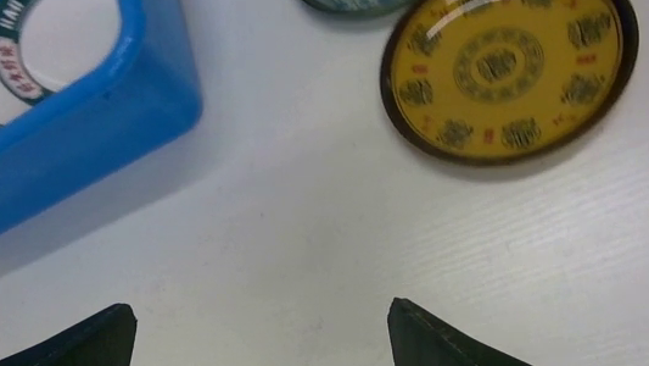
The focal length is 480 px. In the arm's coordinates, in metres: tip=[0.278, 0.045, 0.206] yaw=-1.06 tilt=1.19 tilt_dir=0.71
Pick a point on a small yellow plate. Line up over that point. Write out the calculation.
Small yellow plate: at (509, 56)
Going straight down, the gripper lands at: (400, 347)
Error right in the image ~ 0.087 m
Error up in the image ~ 0.184 m
Image right, in the arm's axes = (cos(yaw), sin(yaw)) = (cos(-1.06), sin(-1.06)) = (0.489, -0.872)
Image up, in the arm's axes = (-sin(yaw), cos(yaw)) = (0.872, 0.489)
Move = error right * image right + error up * image up = 0.087 * (0.489, -0.872) + 0.184 * (0.872, 0.489) = (0.203, 0.014) m
Goal = tip + move = (0.278, 0.045) + (0.203, 0.014) = (0.481, 0.059) m
Length of the move = sqrt(0.203**2 + 0.014**2) = 0.203 m
Already lined up (within 0.02 m)? 0.203 >= 0.02, so no
